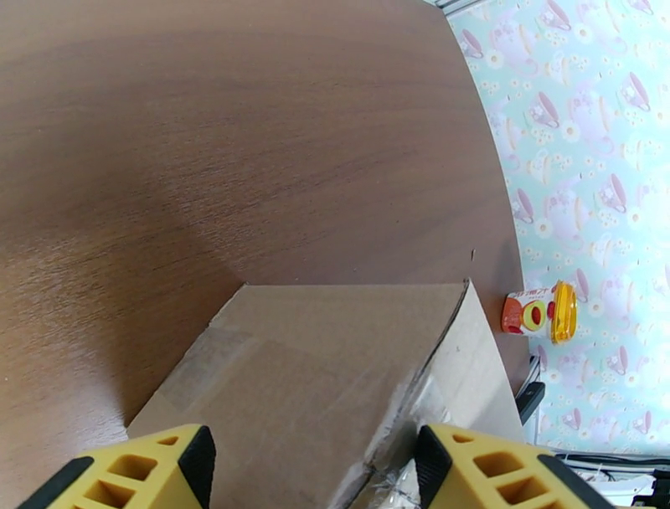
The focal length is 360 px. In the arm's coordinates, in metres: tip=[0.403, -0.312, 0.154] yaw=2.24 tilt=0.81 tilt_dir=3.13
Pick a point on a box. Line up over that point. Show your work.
Box: pixel (317, 359)
Spot straight below the gripper: (325, 436)
Offset right in the picture ≈ 0.016 m, after correcting for the viewing angle (in raw pixels, the point is left of the landing spot)
Offset up in the picture ≈ 0.018 m
Picture right, in the arm's axes = (cos(yaw), sin(yaw)) = (cos(2.24), sin(2.24)) = (-0.620, 0.784)
Picture up, in the arm's axes = (-sin(yaw), cos(yaw)) = (-0.784, -0.620)
Move = offset right × picture right + offset up × picture up = 0.016 × (-0.620, 0.784) + 0.018 × (-0.784, -0.620) = (-0.024, 0.001) m
New position = tip + move = (0.403, -0.312) + (-0.024, 0.001) = (0.379, -0.311) m
Length of the move = √((-0.024)² + 0.001²) = 0.024 m
Lined up before the move (within 0.02 m)? 0.024 ≥ 0.02, so no
